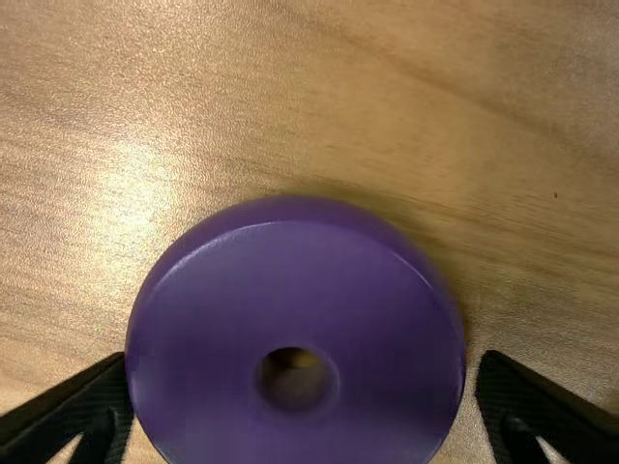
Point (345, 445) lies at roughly 0.08 meters from the camera.
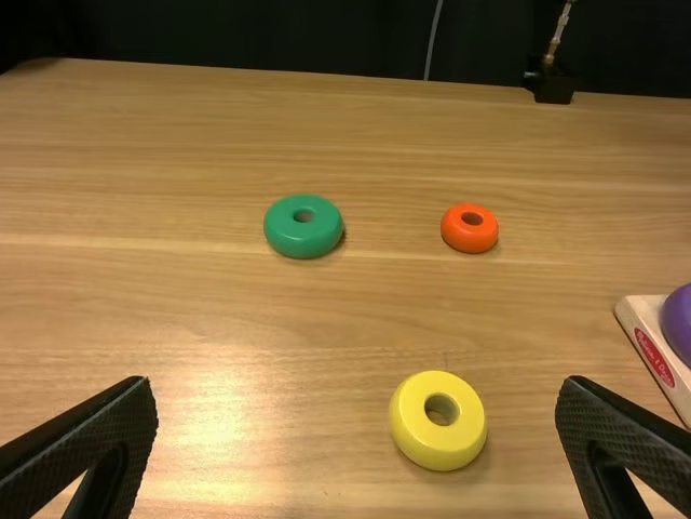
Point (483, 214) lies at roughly 0.32 meters from the camera.
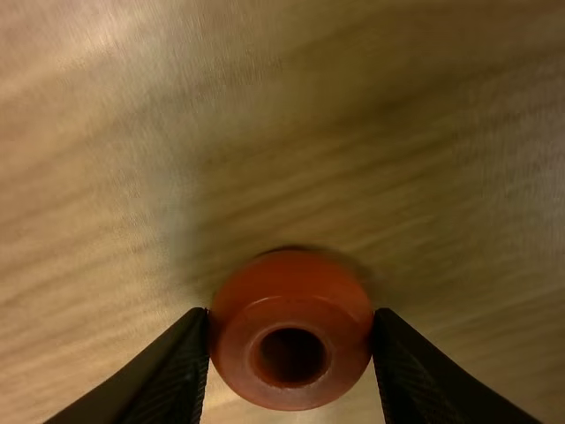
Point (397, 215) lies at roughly 0.09 meters from the camera.
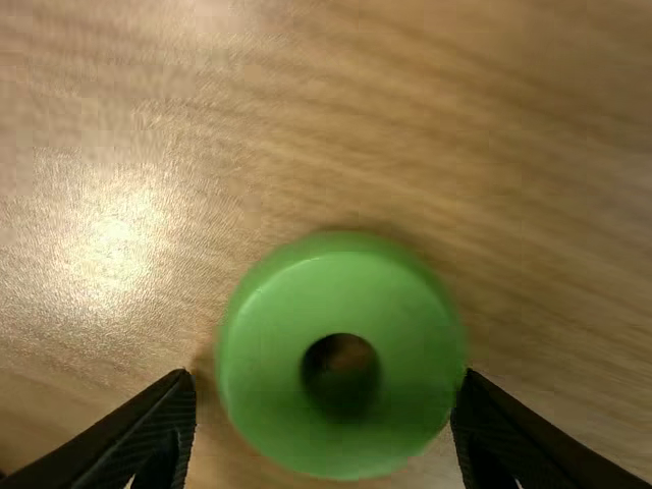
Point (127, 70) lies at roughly 0.09 meters from the camera.
